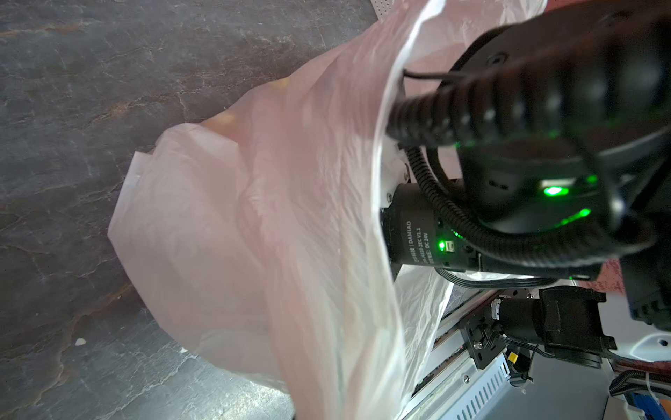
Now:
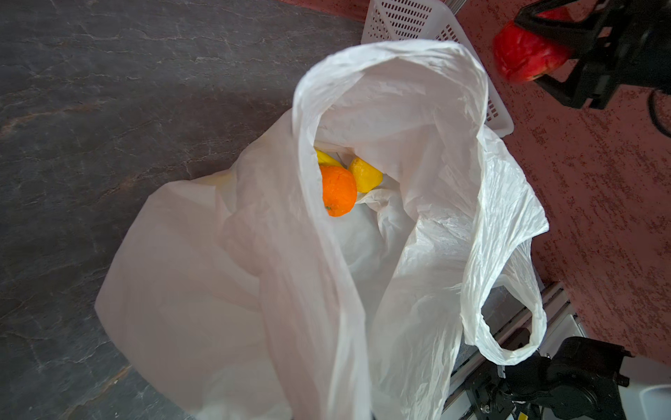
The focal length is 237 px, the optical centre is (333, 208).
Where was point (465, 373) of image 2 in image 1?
[460, 315]
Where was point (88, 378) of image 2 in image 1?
[92, 291]
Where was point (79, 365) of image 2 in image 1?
[82, 279]
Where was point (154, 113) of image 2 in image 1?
[143, 39]
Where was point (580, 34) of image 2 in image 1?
moved
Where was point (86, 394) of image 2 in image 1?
[90, 306]
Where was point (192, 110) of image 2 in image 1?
[183, 40]
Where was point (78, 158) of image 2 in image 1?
[65, 80]
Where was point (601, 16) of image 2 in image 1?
moved
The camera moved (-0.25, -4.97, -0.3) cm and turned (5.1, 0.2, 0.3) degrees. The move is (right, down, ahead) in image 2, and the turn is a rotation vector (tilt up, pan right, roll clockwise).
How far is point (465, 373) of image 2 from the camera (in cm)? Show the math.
Match in image 1: (460, 315)
Lens distortion: small, but non-square pixels can throw off triangulation
Depth ≈ 37.7 cm
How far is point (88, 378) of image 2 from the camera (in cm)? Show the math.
Match in image 1: (92, 291)
Lens distortion: small, but non-square pixels can throw off triangulation
Depth ≈ 20.8 cm
